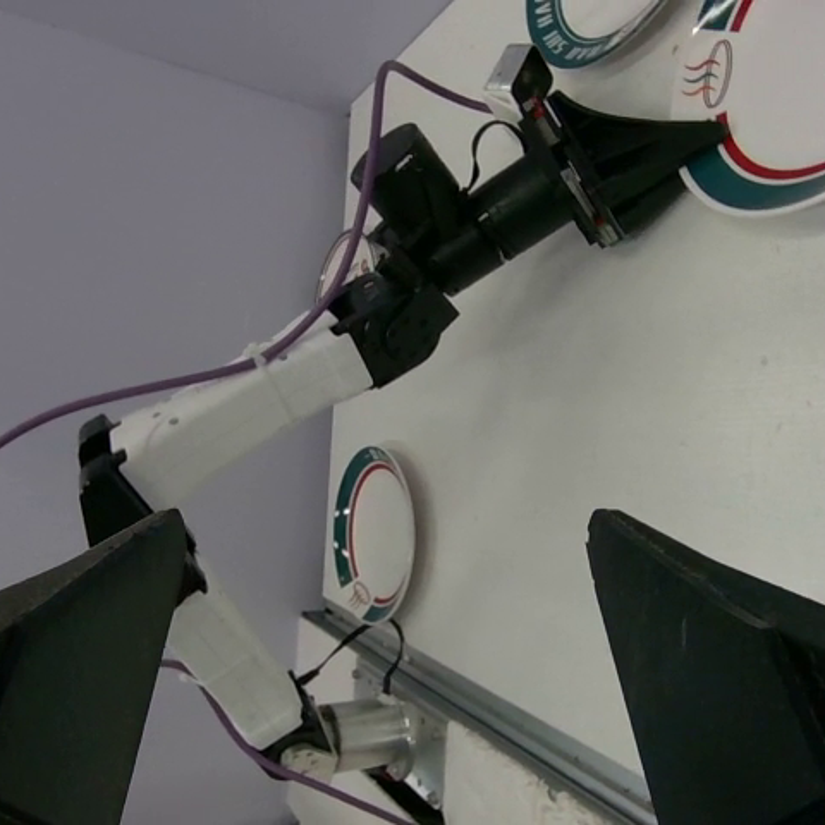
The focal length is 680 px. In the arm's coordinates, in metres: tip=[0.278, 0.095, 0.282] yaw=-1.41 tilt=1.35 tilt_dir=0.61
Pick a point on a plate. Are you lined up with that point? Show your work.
Plate: pixel (770, 67)
Spot straight below the gripper: right of the image
Offset right in the image ≈ -0.058 m
Offset up in the image ≈ 0.274 m
Image right, in the arm's axes = (cos(yaw), sin(yaw)) = (cos(-1.41), sin(-1.41)) = (0.160, -0.987)
Image up, in the arm's axes = (-sin(yaw), cos(yaw)) = (0.987, 0.160)
Move = offset right × image right + offset up × image up = -0.058 × (0.160, -0.987) + 0.274 × (0.987, 0.160) = (0.261, 0.101) m
Target = tip + move = (0.278, 0.095) + (0.261, 0.101) = (0.539, 0.196) m
Distance to move = √(0.261² + 0.101²) = 0.280 m
Lined up (within 0.02 m)? 0.280 ≥ 0.02, so no
